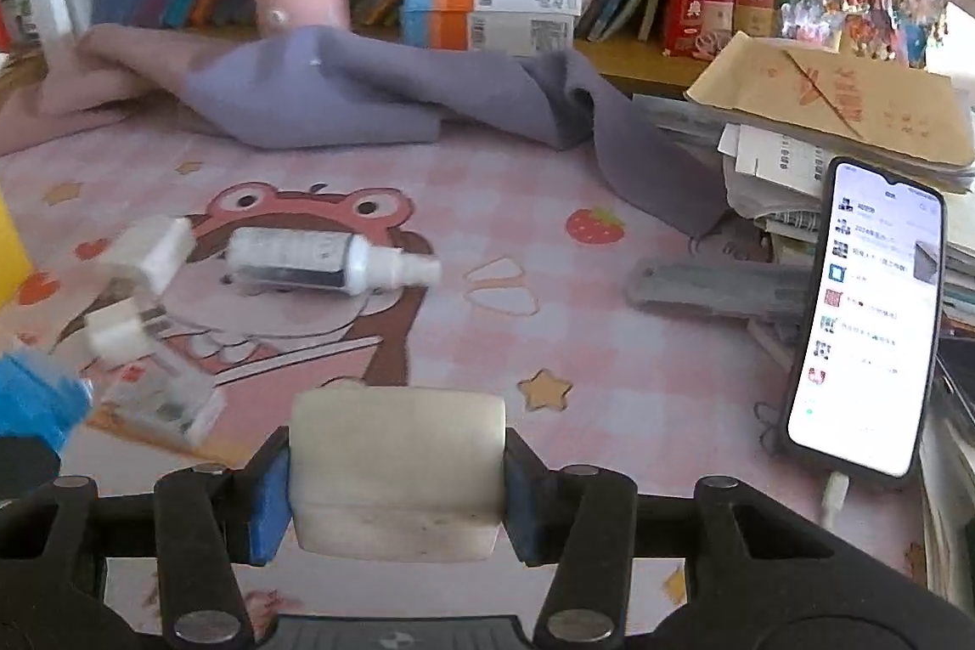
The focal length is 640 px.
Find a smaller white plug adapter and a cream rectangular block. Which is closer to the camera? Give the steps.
Smaller white plug adapter: at (121, 330), depth ≈ 30.2 cm
Cream rectangular block: at (396, 470), depth ≈ 12.3 cm
Compare the depths: 12.3 < 30.2
Answer: cream rectangular block
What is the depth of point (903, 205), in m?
0.244
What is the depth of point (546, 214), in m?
0.391
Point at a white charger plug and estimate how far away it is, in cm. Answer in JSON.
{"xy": [150, 253], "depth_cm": 34.7}
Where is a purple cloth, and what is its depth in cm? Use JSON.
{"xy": [372, 92], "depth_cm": 46.1}
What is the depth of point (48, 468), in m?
0.148
